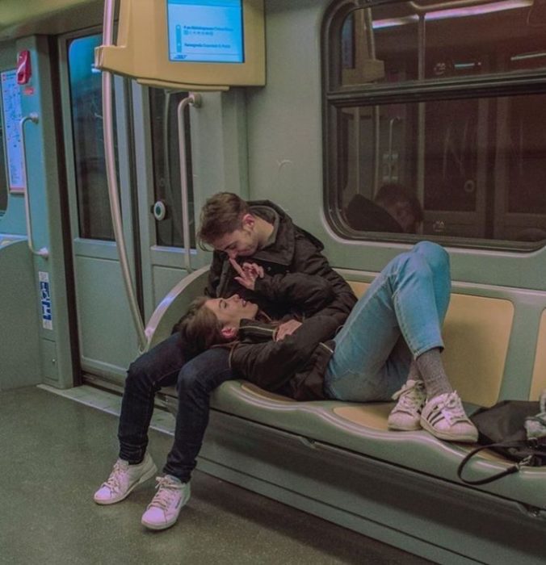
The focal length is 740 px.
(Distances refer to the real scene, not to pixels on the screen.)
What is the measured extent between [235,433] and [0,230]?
103 inches

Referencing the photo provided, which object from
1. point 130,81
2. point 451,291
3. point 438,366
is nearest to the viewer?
point 438,366

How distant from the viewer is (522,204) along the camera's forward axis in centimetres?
252

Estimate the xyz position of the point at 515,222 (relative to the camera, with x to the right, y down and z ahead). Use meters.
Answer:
(0.84, -0.21, 2.54)

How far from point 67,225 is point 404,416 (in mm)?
2811

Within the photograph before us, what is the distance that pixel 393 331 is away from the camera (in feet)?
7.86

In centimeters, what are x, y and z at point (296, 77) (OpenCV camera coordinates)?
(10, -84, 301)

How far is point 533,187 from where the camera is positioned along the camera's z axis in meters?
2.48

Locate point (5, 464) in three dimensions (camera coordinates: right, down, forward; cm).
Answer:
(-123, 84, 338)

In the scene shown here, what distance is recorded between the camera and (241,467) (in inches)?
118

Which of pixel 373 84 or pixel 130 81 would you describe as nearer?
pixel 373 84

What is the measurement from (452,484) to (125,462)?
4.68ft

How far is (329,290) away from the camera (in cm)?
275

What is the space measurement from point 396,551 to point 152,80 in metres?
1.93

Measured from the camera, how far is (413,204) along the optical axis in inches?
111

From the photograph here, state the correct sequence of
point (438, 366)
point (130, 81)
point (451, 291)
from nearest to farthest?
point (438, 366) → point (451, 291) → point (130, 81)

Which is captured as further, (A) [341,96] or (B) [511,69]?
(A) [341,96]

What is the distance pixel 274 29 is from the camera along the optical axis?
10.0 feet

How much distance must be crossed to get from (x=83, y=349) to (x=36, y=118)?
1387 millimetres

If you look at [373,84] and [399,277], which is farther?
[373,84]

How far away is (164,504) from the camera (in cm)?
270

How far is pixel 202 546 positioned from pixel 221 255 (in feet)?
3.76

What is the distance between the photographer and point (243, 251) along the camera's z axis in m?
2.85
